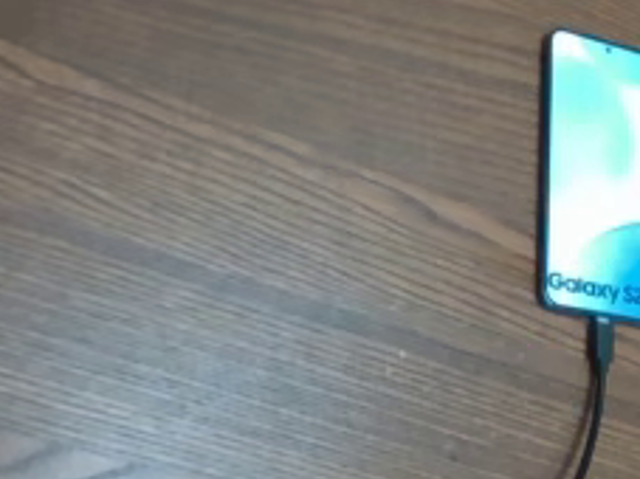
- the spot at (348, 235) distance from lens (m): 0.436
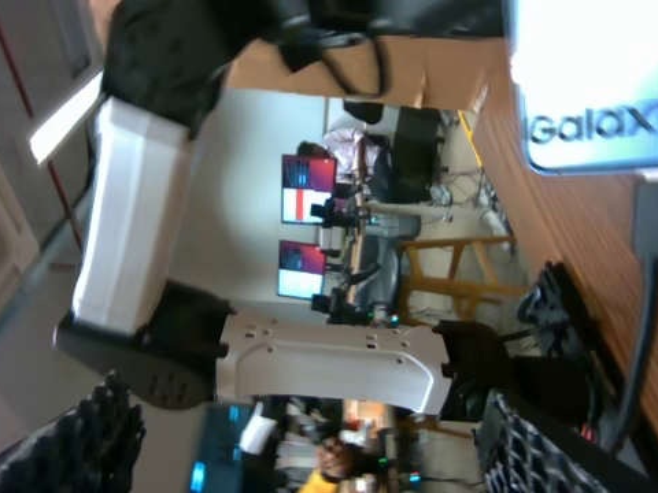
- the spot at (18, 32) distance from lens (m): 2.766
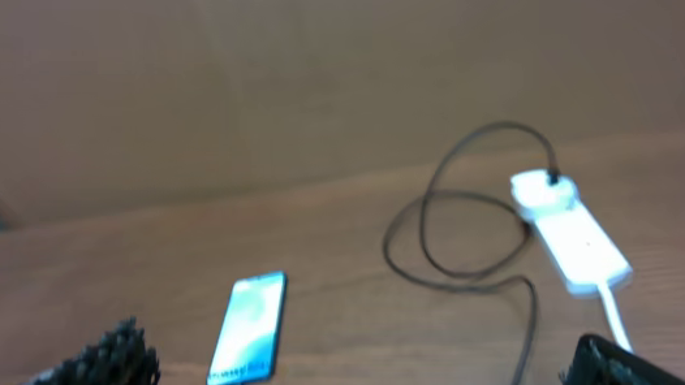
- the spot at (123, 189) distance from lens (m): 0.873
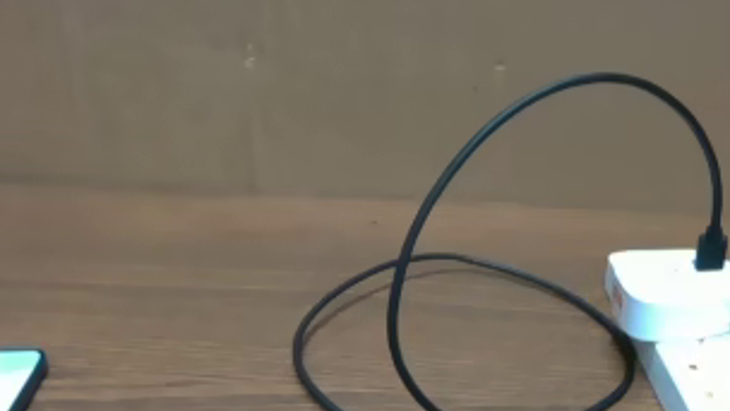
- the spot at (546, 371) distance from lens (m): 0.416
